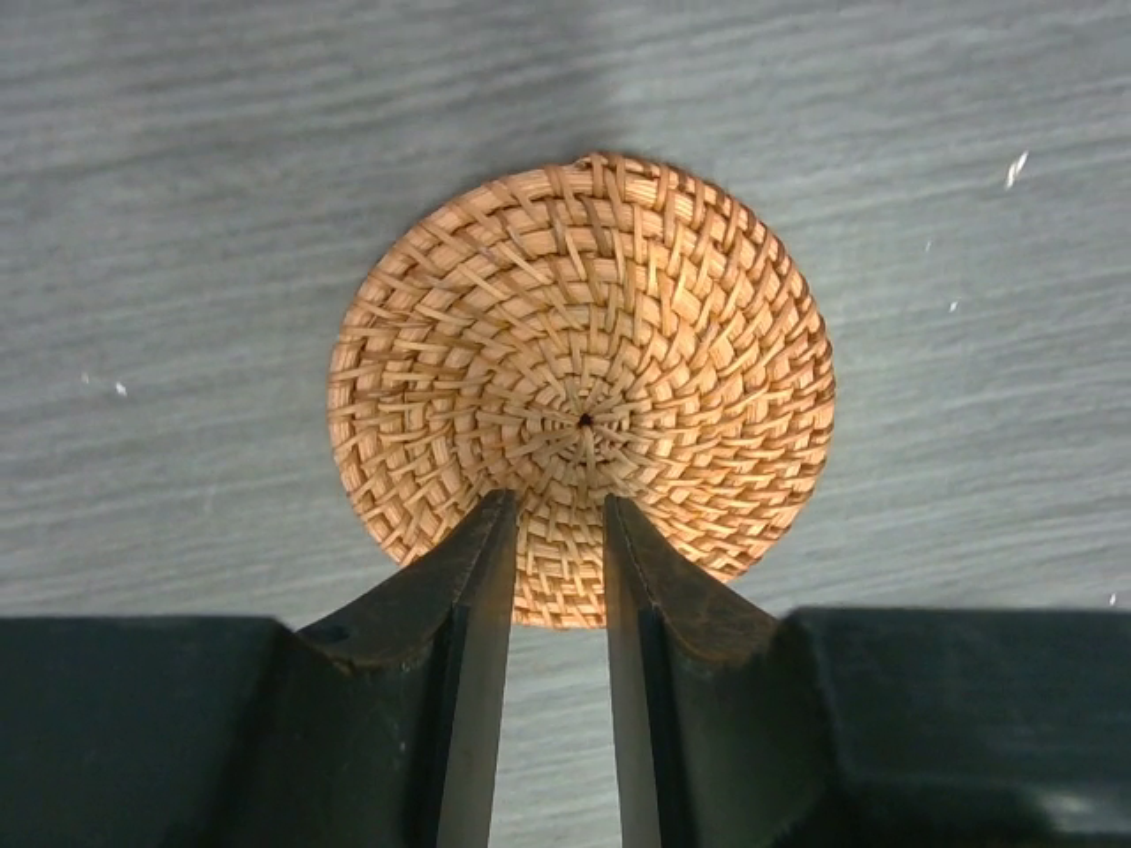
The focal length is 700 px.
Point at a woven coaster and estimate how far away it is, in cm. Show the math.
Location: (591, 327)
Endpoints: (344, 479), (816, 304)
Size in pixels = sqrt((816 - 344)**2 + (479 - 304)**2) = 503 px
True size ~ 10.2 cm
Depth = focal length * true size / size in pixels = 700 * 10.2 / 503 = 14.2 cm
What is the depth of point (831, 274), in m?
0.141
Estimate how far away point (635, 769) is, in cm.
8.5
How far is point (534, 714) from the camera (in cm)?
18.5
